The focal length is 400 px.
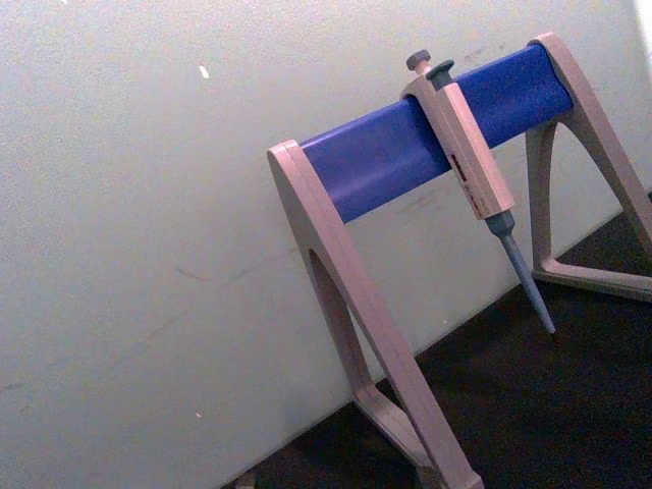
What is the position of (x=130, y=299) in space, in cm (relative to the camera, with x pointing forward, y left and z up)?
(35.5, 17.5, -5.4)

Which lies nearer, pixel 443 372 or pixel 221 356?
pixel 443 372

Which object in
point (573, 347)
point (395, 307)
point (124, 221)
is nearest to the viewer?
point (573, 347)

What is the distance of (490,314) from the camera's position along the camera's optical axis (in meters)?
0.382

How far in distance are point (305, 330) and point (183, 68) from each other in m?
0.268

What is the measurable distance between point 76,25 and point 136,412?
1.096ft

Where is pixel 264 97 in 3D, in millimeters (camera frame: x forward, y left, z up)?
(360, 57, 127)

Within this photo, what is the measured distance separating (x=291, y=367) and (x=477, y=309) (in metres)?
0.222

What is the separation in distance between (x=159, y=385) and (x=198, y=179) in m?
0.197

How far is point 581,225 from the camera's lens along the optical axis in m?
0.497

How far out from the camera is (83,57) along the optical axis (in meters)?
0.311

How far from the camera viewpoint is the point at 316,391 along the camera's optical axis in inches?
16.86

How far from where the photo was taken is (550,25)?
440 mm

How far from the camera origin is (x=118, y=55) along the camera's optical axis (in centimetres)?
31.8

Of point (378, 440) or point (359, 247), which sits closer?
point (378, 440)

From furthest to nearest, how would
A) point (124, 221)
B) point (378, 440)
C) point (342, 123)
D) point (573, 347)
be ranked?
point (342, 123) > point (124, 221) > point (378, 440) > point (573, 347)

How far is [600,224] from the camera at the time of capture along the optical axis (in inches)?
19.87

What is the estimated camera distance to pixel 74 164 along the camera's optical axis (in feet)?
1.058

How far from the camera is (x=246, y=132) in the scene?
1.184 feet

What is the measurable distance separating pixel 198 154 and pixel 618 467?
352mm

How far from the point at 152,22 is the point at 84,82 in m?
0.072

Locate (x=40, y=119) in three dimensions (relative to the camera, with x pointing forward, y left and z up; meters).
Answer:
(0.309, 0.224, 0.092)

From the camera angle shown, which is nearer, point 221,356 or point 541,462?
point 541,462
